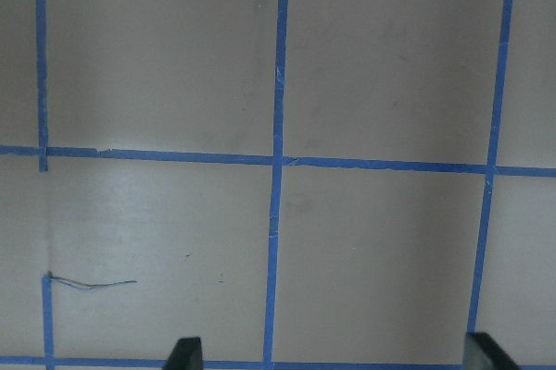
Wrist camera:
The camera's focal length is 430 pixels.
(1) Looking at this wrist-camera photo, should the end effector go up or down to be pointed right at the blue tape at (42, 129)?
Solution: Up.
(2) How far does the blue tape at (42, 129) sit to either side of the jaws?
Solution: Left: 0.284 meters.
